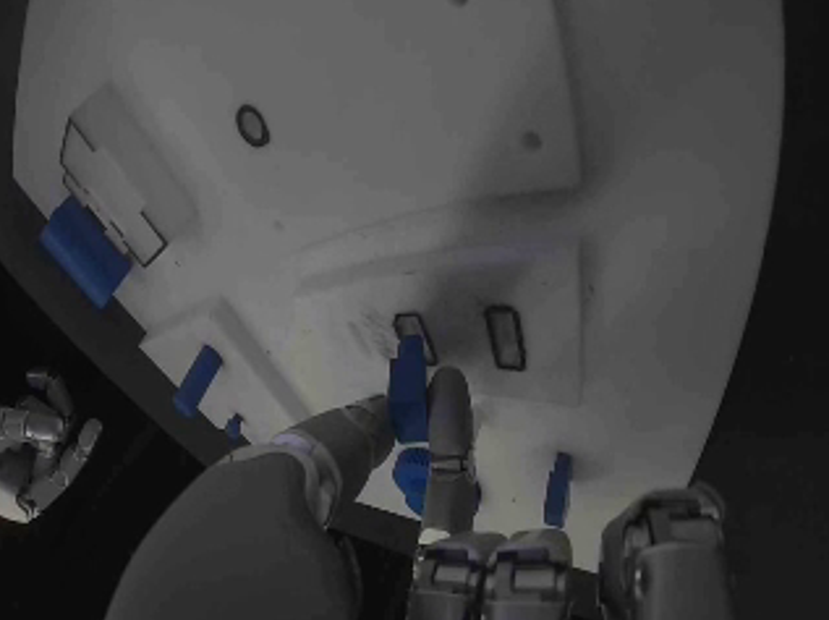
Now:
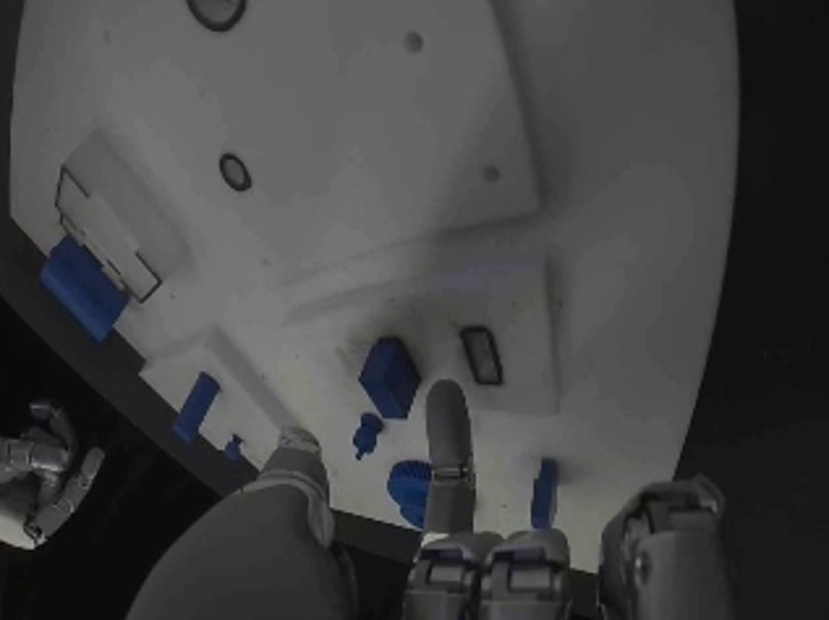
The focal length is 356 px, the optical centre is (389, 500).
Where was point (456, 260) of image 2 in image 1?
[483, 235]
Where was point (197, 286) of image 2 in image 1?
[204, 252]
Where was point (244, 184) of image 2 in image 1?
[262, 139]
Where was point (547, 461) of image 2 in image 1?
[563, 455]
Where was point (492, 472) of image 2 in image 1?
[503, 464]
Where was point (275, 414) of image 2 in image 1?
[280, 392]
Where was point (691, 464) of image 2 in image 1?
[706, 467]
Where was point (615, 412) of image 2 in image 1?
[637, 408]
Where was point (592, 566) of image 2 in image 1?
[593, 565]
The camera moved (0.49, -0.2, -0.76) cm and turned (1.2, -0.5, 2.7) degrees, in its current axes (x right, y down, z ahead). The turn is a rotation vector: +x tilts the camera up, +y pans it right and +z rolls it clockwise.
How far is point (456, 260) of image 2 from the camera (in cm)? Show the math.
In image 1: (483, 235)
Lens distortion: too large to triangulate
Depth by eye: about 10.2 cm
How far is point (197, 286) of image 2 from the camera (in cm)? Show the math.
In image 1: (204, 252)
Lens distortion: too large to triangulate
Depth by eye: about 16.2 cm
